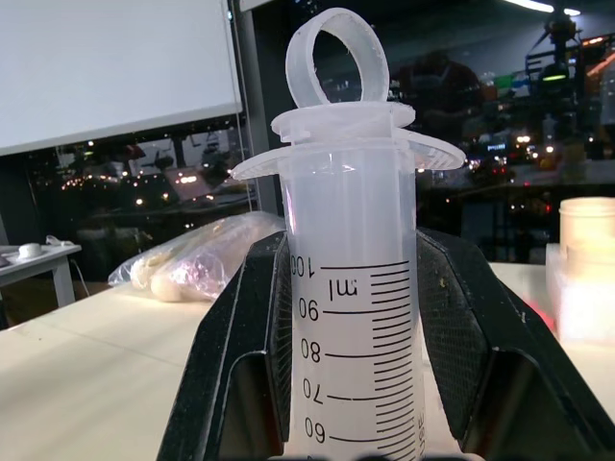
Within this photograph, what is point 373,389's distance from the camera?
89 millimetres

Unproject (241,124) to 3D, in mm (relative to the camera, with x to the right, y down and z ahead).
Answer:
(-186, -325, 1156)

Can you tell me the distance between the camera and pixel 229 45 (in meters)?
1.07

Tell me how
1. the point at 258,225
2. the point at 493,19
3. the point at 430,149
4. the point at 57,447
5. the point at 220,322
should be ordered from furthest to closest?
the point at 493,19 > the point at 258,225 > the point at 57,447 > the point at 430,149 > the point at 220,322

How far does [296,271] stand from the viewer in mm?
92

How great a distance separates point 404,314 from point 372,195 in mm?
29

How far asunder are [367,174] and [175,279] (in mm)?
540

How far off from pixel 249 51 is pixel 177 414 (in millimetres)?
1073

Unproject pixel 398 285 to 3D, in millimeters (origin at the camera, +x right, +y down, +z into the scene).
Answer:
(22, 13, 89)

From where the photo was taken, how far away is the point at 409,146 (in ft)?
0.29

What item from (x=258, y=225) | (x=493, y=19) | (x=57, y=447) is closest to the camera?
(x=57, y=447)

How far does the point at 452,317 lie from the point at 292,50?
70 millimetres

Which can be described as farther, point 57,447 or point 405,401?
point 57,447

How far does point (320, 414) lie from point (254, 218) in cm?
56.7

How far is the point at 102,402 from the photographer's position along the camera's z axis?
0.36m

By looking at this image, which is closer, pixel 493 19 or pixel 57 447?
pixel 57 447

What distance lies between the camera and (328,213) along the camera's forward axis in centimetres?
8.6

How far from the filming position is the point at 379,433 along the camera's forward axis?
3.53 inches

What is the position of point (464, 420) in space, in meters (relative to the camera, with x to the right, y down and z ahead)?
(0.028, 0.033, 0.066)

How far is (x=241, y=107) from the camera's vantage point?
1.11m

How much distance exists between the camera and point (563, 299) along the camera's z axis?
0.34 metres

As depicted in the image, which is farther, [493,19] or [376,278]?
[493,19]
